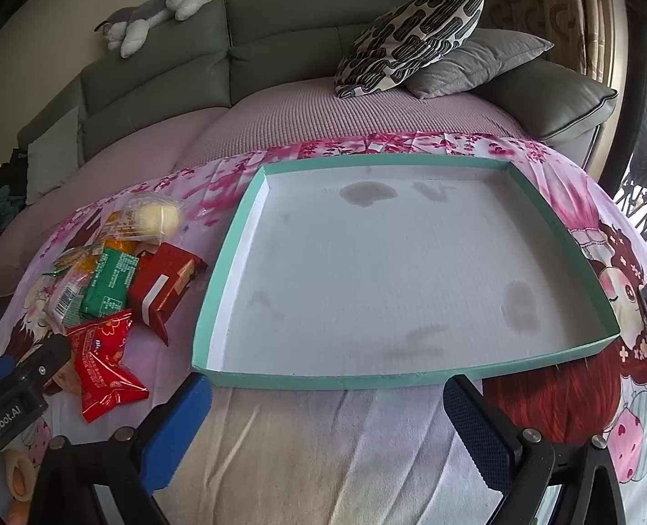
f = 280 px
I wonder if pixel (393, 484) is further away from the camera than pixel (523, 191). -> No.
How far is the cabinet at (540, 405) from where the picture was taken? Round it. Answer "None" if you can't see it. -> None
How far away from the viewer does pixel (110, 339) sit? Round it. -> Somewhere near 16 centimetres.
